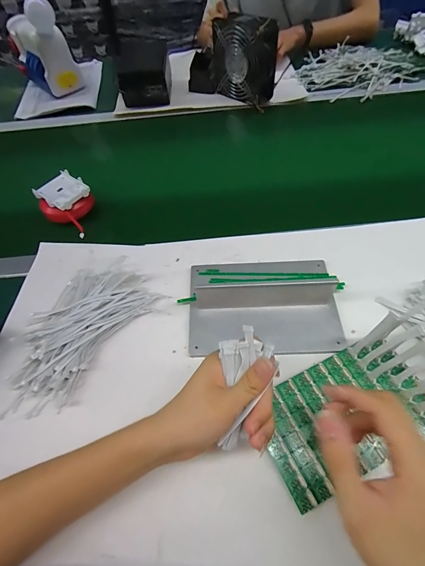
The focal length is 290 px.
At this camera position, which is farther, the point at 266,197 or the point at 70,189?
the point at 266,197

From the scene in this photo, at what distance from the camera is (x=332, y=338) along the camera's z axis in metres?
0.374

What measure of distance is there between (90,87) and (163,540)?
3.288ft

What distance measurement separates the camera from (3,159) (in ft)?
2.555

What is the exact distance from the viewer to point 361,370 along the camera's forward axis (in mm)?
345

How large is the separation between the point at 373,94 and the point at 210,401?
841mm

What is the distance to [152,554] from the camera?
0.284 metres

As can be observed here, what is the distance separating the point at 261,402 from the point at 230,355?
4.7cm

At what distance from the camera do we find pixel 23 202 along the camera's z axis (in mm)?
969

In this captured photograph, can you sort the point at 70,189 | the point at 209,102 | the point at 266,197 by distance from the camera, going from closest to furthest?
1. the point at 70,189
2. the point at 266,197
3. the point at 209,102

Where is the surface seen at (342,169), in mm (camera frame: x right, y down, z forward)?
(369, -323, 827)

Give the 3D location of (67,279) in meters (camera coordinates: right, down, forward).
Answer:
(-0.213, -0.006, 0.430)

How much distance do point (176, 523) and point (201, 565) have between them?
1.78 inches

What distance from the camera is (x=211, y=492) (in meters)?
0.313

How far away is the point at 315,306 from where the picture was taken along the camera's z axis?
40.2cm

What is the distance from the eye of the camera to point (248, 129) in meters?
0.769

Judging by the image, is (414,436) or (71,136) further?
(71,136)

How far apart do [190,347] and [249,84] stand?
62.7 centimetres

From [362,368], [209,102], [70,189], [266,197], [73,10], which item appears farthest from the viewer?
[73,10]

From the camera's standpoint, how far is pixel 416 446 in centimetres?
20.3

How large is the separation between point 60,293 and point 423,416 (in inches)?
18.79

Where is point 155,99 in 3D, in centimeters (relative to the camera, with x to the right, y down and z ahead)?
(-14.5, -46.4, 73.9)

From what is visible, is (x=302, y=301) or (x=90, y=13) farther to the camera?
(x=90, y=13)
